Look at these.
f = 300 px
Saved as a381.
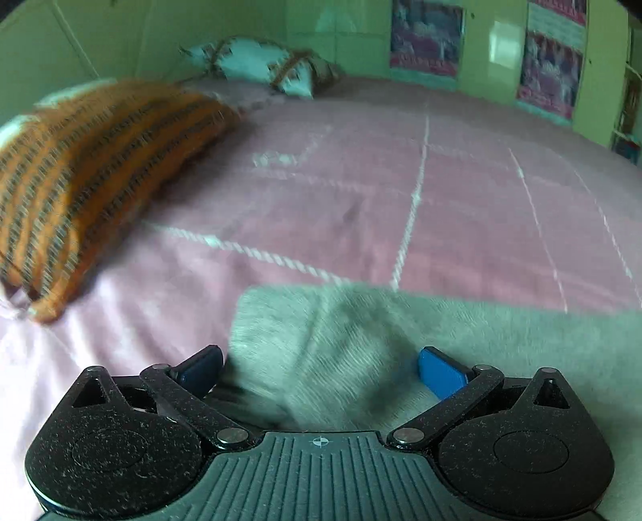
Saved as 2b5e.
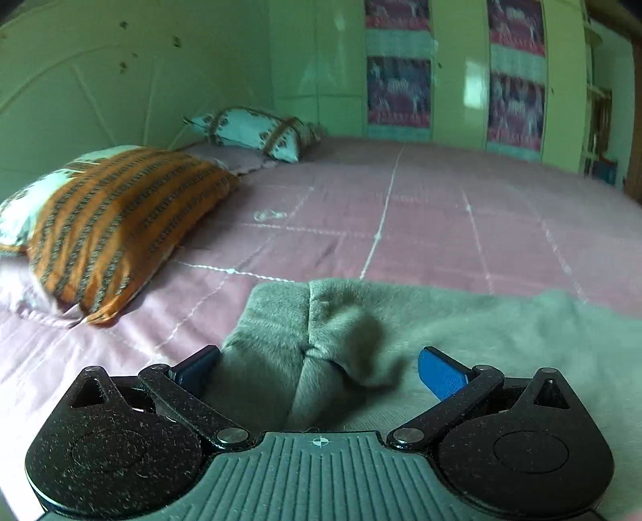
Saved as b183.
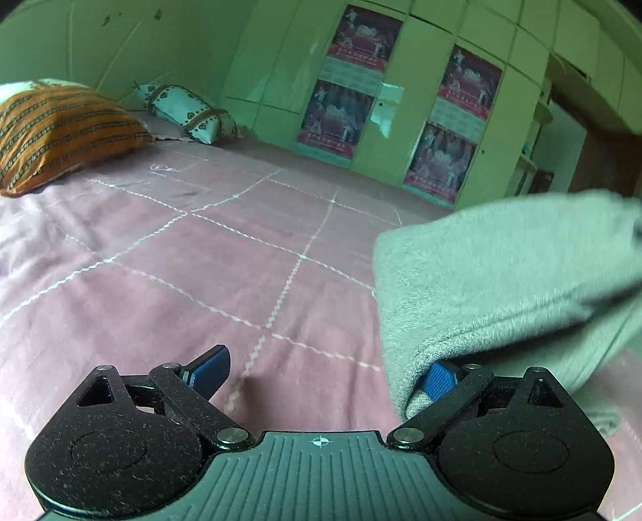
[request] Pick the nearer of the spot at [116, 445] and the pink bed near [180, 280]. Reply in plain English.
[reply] I'd say the spot at [116, 445].
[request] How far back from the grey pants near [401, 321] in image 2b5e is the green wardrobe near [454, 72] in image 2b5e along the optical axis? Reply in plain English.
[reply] 43.1 in more distance.
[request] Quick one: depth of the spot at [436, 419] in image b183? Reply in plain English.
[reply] About 2.7 in.
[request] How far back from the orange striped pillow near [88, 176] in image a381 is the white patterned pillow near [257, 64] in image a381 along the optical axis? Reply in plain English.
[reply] About 14.6 in.
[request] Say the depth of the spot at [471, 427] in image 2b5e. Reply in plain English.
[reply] Depth: 2.4 in.
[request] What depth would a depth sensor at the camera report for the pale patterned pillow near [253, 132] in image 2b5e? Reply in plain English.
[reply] Roughly 30.0 in.
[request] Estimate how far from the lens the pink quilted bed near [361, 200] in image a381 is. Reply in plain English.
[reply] Estimated at 11.2 in.
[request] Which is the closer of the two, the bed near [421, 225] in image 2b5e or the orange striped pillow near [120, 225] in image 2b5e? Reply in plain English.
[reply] The orange striped pillow, I think.
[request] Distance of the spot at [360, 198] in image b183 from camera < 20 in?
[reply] No.
